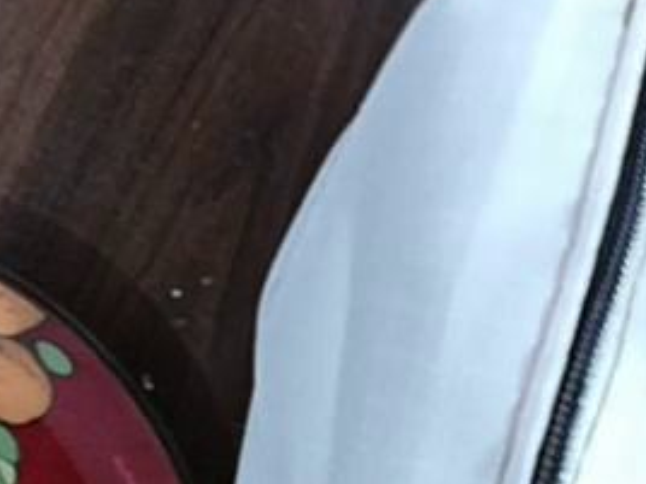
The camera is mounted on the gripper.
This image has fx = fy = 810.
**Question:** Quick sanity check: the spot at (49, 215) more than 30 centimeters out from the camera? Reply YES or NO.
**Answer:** NO

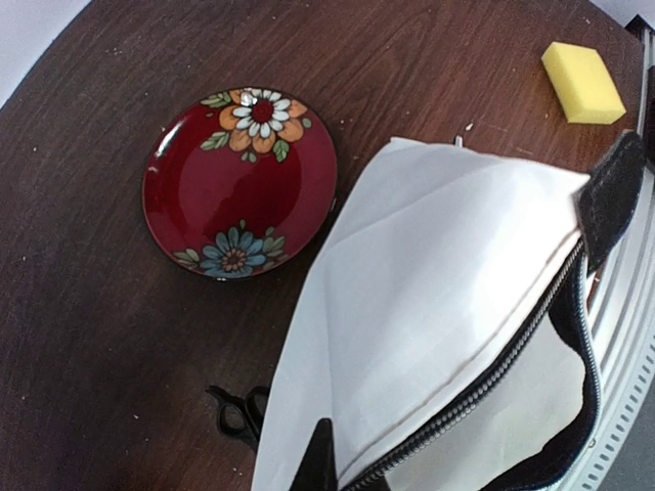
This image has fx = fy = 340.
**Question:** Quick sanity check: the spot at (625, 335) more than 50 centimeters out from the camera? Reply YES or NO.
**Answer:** NO

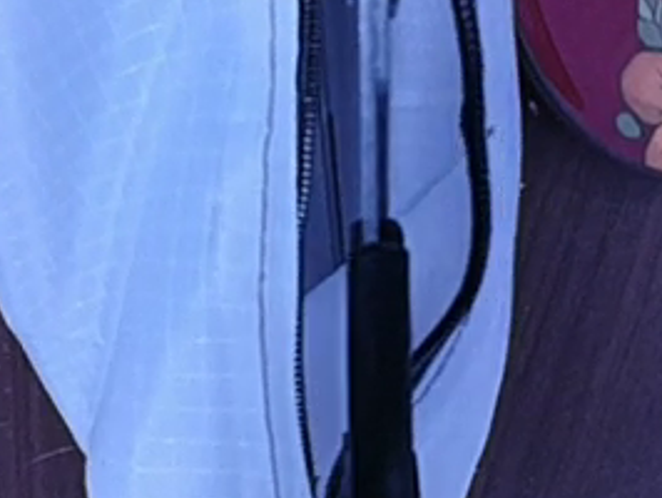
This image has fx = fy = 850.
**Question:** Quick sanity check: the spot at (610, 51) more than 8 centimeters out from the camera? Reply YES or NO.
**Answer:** YES

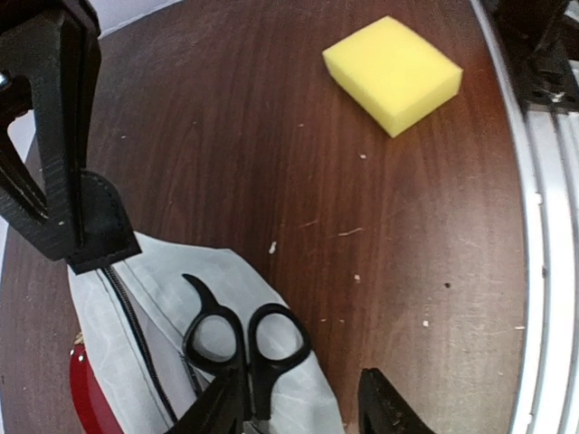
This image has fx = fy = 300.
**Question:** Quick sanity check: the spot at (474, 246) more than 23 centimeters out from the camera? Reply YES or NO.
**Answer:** NO

